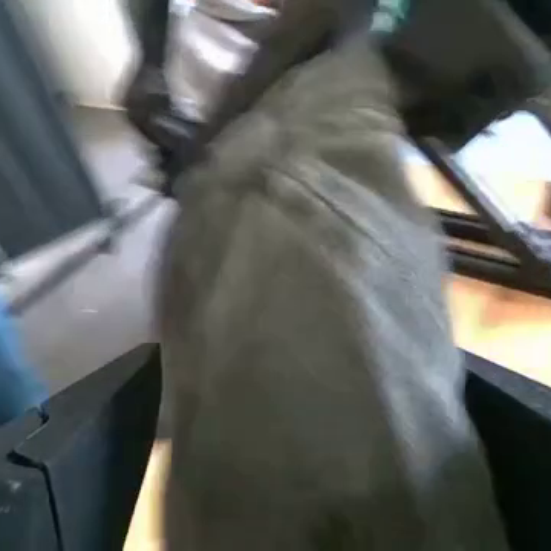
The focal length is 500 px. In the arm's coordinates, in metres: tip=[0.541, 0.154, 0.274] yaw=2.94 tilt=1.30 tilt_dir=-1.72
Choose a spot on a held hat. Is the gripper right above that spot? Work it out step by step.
Held hat: pixel (306, 291)
Going straight down, the gripper lands at: (301, 359)
Error right in the picture ≈ 0.004 m
Error up in the picture ≈ -0.013 m (as if seen from straight overhead; perspective puts the point's pixel above the landing spot)
Picture right, in the arm's axes = (cos(yaw), sin(yaw)) = (cos(2.94), sin(2.94)) = (-0.980, 0.200)
Picture up, in the arm's axes = (-sin(yaw), cos(yaw)) = (-0.200, -0.980)
Move = error right × picture right + error up × picture up = 0.004 × (-0.980, 0.200) + (-0.013) × (-0.200, -0.980) = (-0.001, 0.014) m
Goal = tip + move = (0.541, 0.154) + (-0.001, 0.014) = (0.540, 0.168) m
Length of the move = √((-0.001)² + 0.014²) = 0.014 m
Lined up (within 0.02 m)? 0.014 < 0.02, so yes
